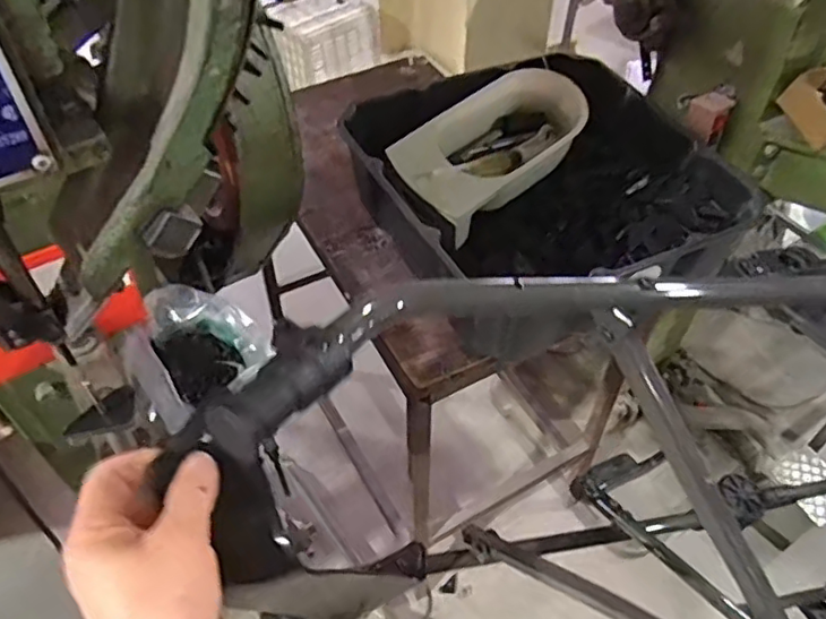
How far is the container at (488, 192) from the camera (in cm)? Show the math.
Opposite edges: (421, 198), (572, 80)
Real span ≈ 26.9 cm
Apparent span = √((572 − 421)² + (198 − 80)²) = 192 px
Focal length ≈ 660 px
Distance from the camera = focal length × real span / apparent span = 660 × 26.9 / 192 = 92.5 cm
